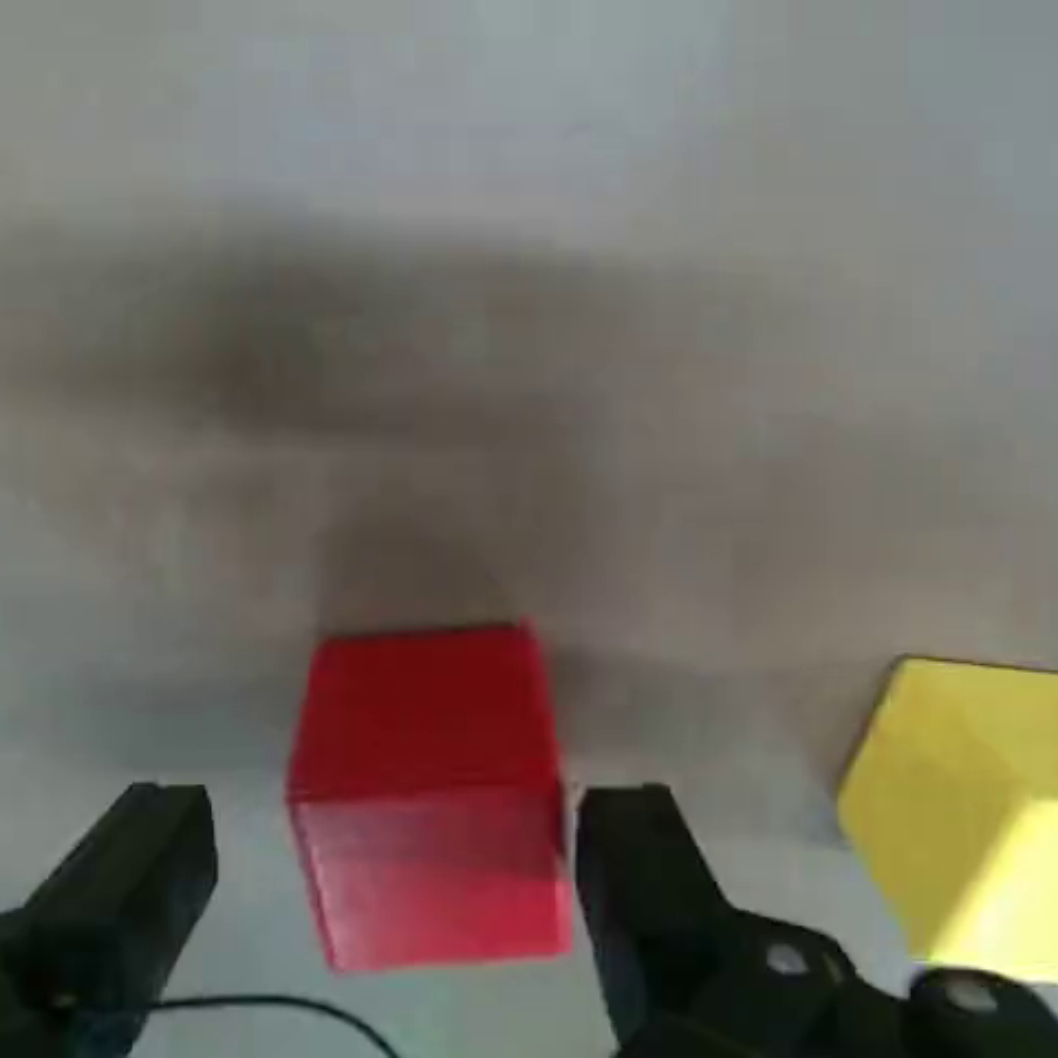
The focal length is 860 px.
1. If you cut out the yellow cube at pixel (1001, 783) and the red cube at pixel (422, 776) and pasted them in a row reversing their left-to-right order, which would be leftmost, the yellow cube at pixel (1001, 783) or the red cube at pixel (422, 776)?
The yellow cube.
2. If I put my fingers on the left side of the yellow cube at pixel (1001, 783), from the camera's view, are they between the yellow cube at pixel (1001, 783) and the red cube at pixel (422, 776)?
Yes.
